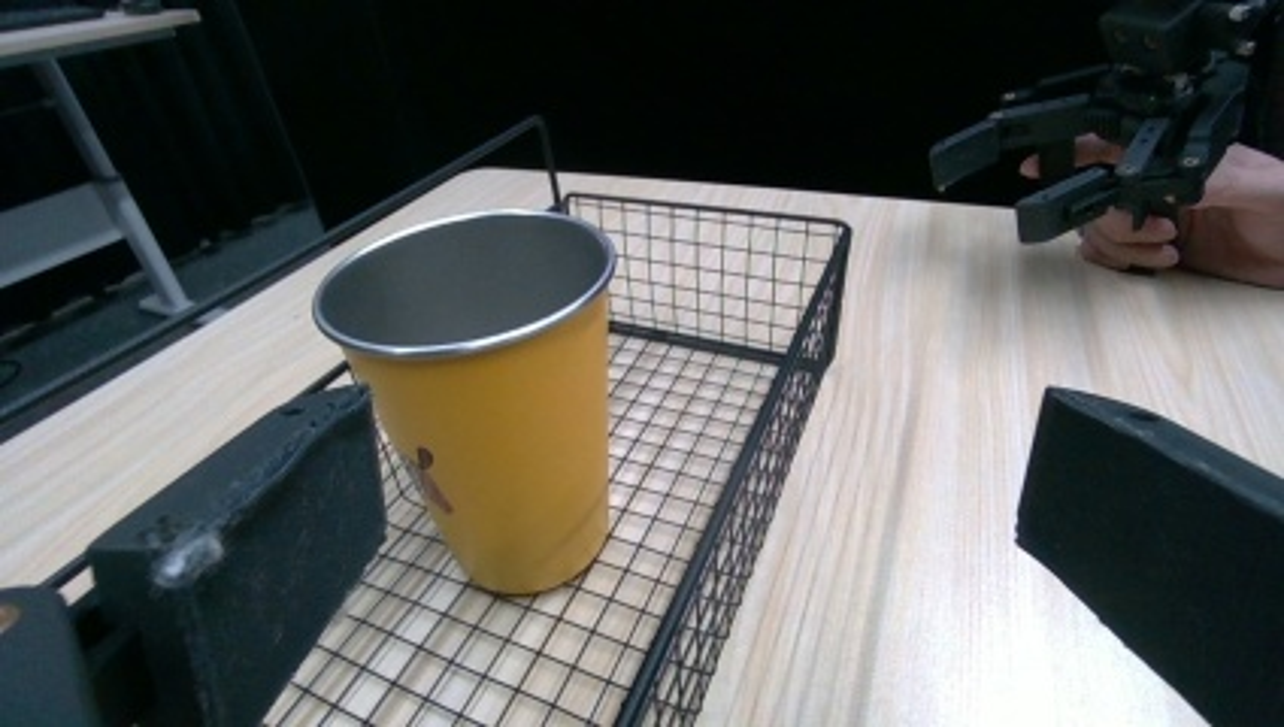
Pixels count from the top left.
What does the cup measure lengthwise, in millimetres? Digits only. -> 120
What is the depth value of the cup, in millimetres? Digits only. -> 170
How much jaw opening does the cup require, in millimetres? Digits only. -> 68
